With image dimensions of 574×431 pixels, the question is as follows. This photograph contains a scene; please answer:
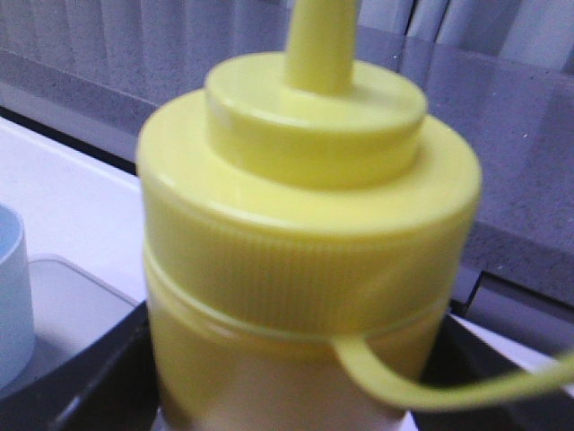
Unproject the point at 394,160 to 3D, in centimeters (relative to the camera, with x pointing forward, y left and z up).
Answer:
(6.9, -1.7, 0.7)

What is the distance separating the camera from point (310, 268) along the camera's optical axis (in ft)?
0.202

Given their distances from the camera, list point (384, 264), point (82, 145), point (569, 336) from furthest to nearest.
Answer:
point (82, 145) → point (569, 336) → point (384, 264)

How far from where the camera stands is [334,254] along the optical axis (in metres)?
0.061

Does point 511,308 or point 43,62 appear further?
point 43,62

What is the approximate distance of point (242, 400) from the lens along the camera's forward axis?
74 mm

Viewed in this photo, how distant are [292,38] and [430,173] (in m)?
0.032

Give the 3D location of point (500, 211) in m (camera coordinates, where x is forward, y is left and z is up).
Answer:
(0.327, -0.159, -0.005)

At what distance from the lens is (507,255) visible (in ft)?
1.029

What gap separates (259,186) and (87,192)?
42.9 centimetres

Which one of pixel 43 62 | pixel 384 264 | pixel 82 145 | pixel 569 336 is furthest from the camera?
pixel 82 145

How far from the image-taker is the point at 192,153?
0.072m

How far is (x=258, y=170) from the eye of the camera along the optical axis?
68 mm

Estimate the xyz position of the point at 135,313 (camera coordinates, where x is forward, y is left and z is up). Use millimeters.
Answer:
(90, 30, -22)

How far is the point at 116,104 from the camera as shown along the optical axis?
44.7cm

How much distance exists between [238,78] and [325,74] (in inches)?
0.59

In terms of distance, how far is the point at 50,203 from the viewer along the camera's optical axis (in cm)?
42.6

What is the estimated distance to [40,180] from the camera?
0.456 m

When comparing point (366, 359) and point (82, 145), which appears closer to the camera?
point (366, 359)

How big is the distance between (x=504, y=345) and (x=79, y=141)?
487 millimetres

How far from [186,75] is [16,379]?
0.358 meters

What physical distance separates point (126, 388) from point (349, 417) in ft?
0.130
